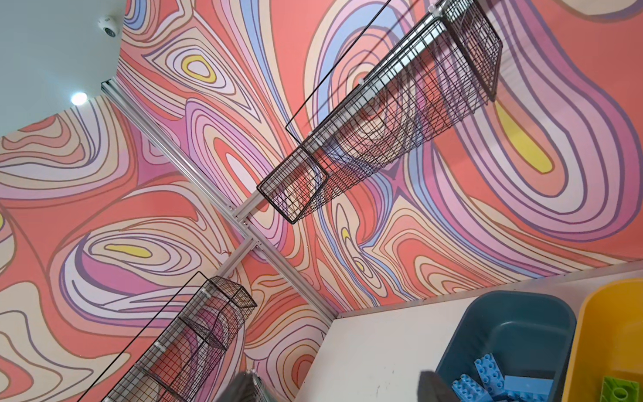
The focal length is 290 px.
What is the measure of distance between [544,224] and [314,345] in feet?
2.440

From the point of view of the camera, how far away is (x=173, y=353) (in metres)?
0.723

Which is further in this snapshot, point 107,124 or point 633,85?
point 107,124

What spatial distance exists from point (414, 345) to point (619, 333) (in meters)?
0.348

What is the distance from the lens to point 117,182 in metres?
0.812

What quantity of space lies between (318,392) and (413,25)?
2.586ft

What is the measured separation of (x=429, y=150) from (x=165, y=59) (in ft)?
2.174

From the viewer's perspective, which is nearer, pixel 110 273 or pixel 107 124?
pixel 110 273

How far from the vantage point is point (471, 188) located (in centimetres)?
52.4

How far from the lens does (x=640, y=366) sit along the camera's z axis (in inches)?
12.85

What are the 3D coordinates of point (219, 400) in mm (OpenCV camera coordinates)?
(-27, 50, 76)

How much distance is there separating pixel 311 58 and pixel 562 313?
555 millimetres

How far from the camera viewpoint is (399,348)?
0.644 m

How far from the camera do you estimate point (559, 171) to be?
43.6 cm

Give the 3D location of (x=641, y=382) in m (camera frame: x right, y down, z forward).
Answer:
(0.372, 0.197, 0.315)

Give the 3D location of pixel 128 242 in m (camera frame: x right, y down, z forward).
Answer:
(-0.500, 0.103, 0.775)

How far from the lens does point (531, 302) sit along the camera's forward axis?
1.434 ft

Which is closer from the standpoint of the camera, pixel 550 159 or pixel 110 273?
pixel 550 159

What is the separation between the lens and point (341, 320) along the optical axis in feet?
3.026

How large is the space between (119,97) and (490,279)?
1072 millimetres

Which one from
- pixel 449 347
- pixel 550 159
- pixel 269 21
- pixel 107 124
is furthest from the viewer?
pixel 107 124

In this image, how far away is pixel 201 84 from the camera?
28.98 inches

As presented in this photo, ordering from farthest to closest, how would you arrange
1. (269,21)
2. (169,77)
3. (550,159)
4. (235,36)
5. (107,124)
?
(107,124), (169,77), (235,36), (269,21), (550,159)
